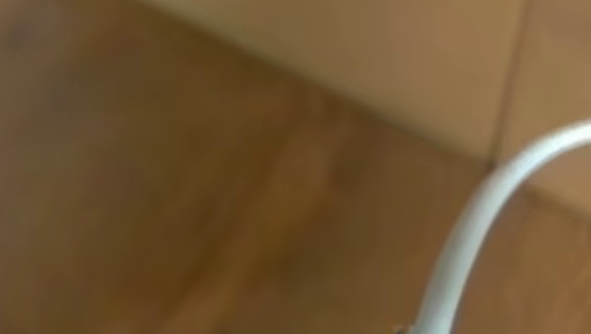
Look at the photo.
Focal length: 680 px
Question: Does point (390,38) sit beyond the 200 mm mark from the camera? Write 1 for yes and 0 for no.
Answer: 1

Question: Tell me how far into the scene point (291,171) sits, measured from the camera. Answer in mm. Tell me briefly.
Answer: Seen from the camera, point (291,171) lies at a depth of 385 mm.

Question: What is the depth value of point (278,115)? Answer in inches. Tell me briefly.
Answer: The estimated depth of point (278,115) from the camera is 15.9 in.

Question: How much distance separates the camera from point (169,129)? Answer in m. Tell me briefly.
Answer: Point (169,129) is at a depth of 0.411 m.

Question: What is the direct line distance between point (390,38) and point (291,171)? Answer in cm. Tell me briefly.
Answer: The segment joining point (390,38) and point (291,171) has a length of 10.1 cm.

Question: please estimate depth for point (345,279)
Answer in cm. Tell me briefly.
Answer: Point (345,279) is at a depth of 34.9 cm.

